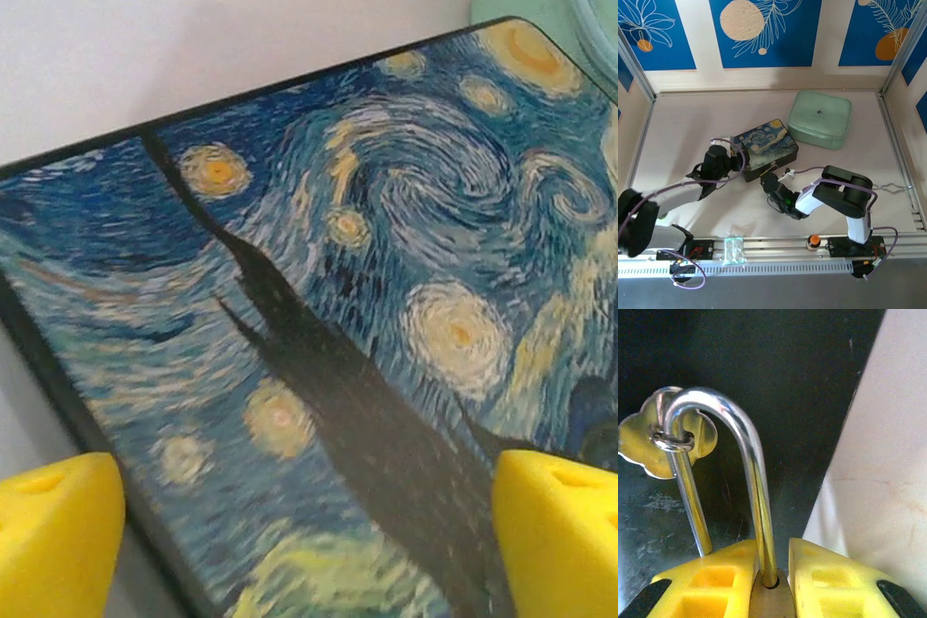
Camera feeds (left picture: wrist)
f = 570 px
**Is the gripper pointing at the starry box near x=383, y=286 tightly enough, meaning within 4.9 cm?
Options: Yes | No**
Yes

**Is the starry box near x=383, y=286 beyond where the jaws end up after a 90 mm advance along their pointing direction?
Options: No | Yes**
No

